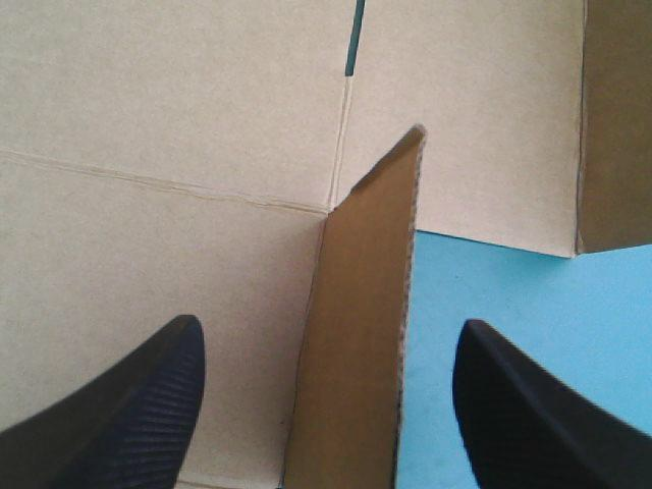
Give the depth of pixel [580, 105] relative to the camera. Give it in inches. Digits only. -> 8.8
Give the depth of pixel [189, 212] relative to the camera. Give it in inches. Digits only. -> 7.6
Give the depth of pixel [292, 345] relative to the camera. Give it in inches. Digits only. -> 7.3
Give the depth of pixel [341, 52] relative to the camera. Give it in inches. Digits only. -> 8.5
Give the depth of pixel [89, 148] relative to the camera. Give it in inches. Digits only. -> 7.7
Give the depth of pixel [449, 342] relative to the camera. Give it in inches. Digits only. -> 7.6
